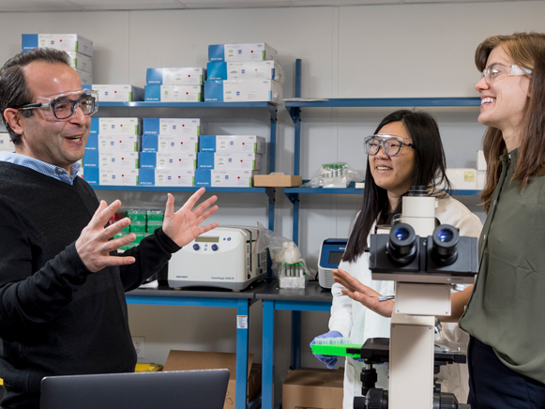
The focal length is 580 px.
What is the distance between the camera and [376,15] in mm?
3699

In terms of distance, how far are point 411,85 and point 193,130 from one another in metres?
1.39

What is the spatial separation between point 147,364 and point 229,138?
1527 mm

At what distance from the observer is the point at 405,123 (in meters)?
2.10

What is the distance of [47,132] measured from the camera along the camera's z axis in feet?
5.08

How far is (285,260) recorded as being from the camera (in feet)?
11.0

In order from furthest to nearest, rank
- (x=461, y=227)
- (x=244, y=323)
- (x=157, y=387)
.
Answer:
(x=244, y=323)
(x=461, y=227)
(x=157, y=387)

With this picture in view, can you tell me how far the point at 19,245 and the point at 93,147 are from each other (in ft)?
7.81

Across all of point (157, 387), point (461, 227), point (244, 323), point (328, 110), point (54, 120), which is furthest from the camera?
point (328, 110)

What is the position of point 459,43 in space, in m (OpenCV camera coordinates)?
(1.15, -0.99, 3.60)

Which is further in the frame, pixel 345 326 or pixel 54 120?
pixel 345 326

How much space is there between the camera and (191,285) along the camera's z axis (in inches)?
126

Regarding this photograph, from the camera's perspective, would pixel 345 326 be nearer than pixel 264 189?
Yes

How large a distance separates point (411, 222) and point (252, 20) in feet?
10.4

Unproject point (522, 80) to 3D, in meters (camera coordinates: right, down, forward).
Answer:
(0.55, -0.28, 1.29)

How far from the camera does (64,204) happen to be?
154 cm

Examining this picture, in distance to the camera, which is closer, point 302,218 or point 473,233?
point 473,233

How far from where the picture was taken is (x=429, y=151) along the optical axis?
2.06 m

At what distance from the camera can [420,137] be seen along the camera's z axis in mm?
2070

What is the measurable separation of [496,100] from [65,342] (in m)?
1.17

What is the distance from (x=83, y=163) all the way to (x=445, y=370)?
264 cm

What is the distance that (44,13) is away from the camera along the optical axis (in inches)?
160

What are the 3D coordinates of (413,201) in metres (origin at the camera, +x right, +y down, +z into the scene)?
(0.23, -0.01, 0.95)
